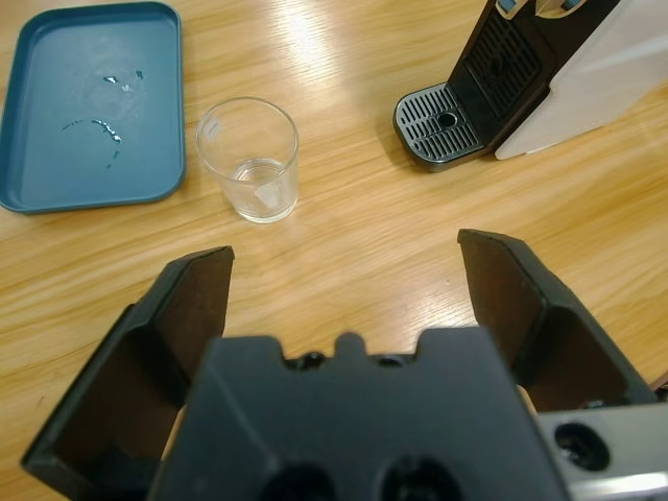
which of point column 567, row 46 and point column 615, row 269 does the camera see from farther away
point column 615, row 269
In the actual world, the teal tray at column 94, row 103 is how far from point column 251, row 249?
21.8 centimetres
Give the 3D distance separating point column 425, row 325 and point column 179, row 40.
38.3 centimetres
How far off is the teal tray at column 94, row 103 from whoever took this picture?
30.3 centimetres
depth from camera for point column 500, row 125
28.7 centimetres
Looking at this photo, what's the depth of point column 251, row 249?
28.9 centimetres
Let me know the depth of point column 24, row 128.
28.9 centimetres
